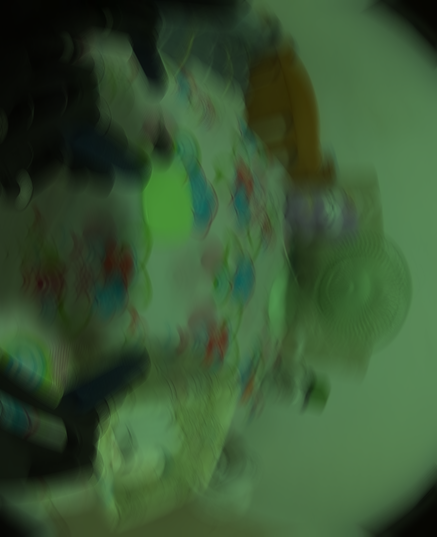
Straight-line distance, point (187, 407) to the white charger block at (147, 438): 8.7 cm.
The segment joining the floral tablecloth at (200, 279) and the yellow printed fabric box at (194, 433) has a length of 21.4 cm.
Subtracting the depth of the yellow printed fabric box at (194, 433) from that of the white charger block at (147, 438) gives -6.2 cm.
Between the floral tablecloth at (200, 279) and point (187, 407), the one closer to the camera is point (187, 407).
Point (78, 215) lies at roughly 16.1 cm from the camera.
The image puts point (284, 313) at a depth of 49.7 cm.
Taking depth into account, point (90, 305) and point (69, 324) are 2.9 cm apart.
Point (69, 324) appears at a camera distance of 15.7 cm.
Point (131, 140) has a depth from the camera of 19.3 cm.
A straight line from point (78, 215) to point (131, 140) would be 10.6 cm long.
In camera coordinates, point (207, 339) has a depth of 30.8 cm.
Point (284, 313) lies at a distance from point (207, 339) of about 27.4 cm.
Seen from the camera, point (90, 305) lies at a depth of 17.5 cm.
